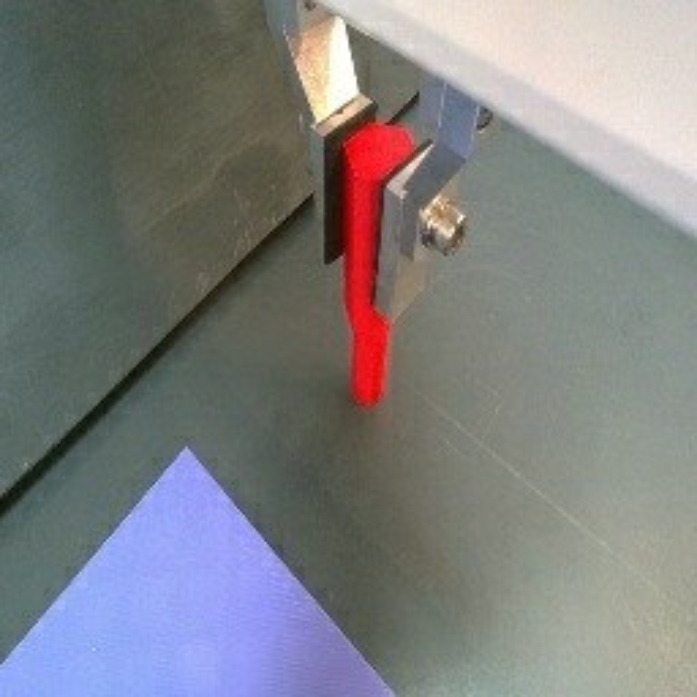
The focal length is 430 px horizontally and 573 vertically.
### I want to know how far the spot at <485, 611> is from the camera. In mm, please. Tell me briefly.
Approximately 161 millimeters.

### Estimate the camera's range to the spot at <649, 445>. In mm, please. Answer in a sentence.
It's roughly 192 millimeters from the lens.

### does the spot at <445, 260> sit closer to the lens than the spot at <80, 532> does
no

### Is the spot at <529, 611> in excess of 100 millimeters from the lens?
yes

### Depth to the spot at <409, 616>, please. In mm, please. Tell me briefly.
160 millimeters from the camera.

### How far from the camera would you say the spot at <464, 505> is? In mm, please. Tell me briefly.
Depth: 180 millimeters.

